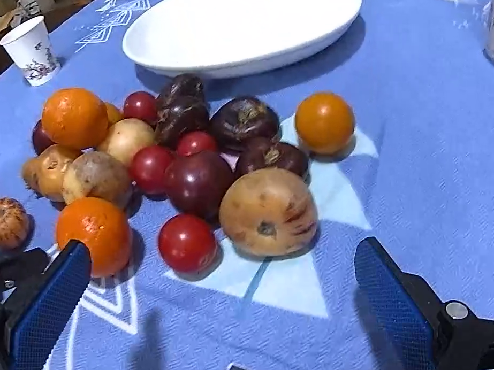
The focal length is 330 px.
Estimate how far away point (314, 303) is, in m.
0.140
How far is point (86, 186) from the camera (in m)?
0.185
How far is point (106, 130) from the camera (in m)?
0.221
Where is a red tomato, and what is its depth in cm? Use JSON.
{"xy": [187, 243], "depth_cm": 15.6}
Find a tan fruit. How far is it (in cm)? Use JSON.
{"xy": [268, 212], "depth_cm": 14.5}
